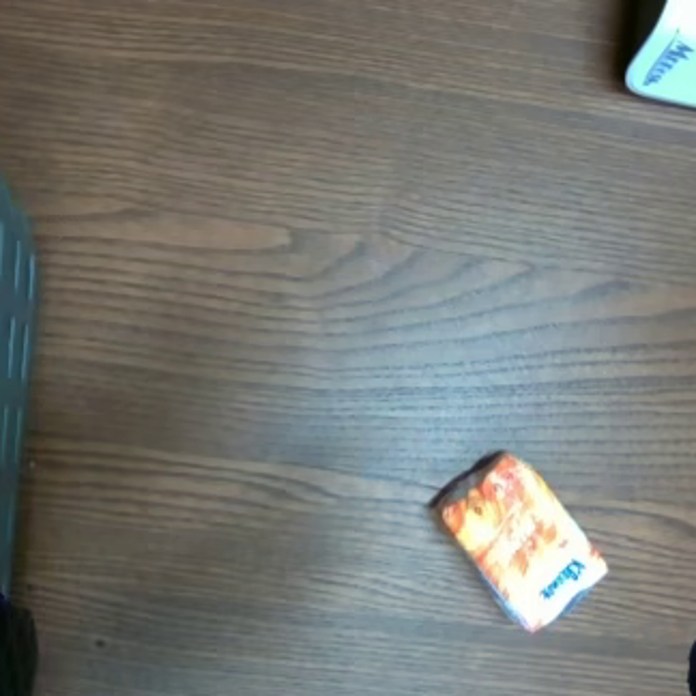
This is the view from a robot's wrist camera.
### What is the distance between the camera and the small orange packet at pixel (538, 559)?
~33.8 cm

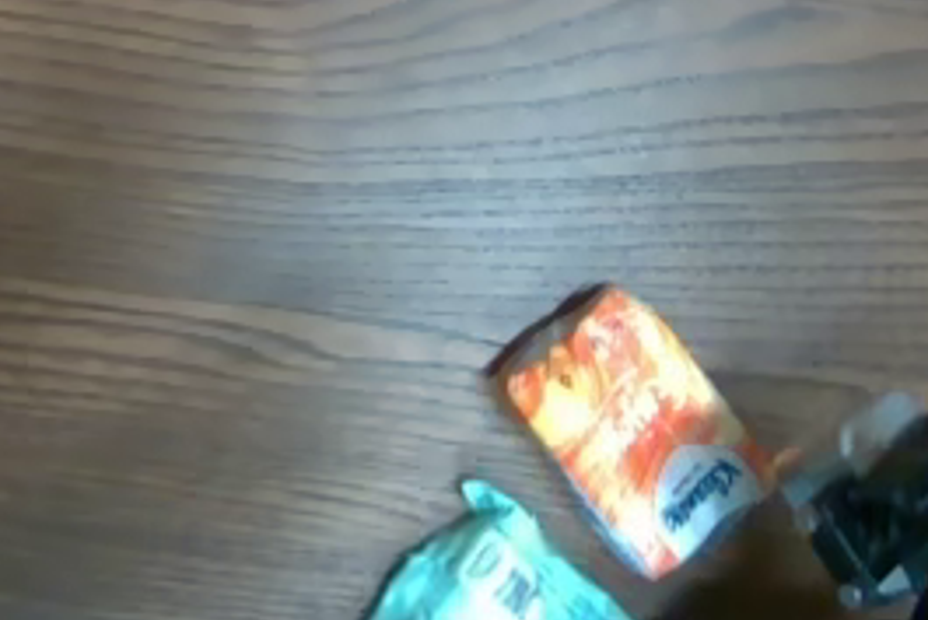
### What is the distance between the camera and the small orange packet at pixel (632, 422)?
~33.8 cm

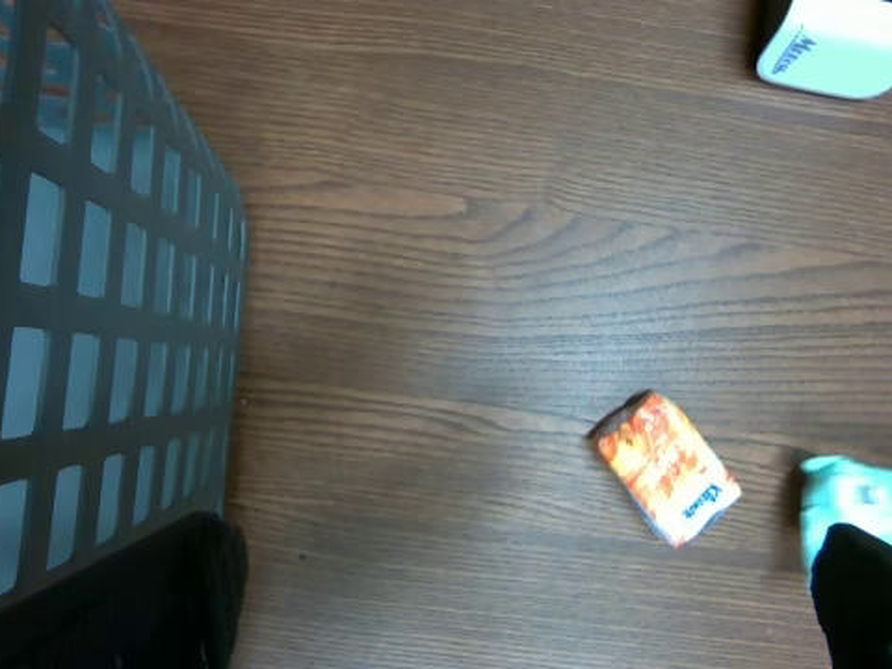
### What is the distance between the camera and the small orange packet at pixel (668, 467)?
~33.8 cm

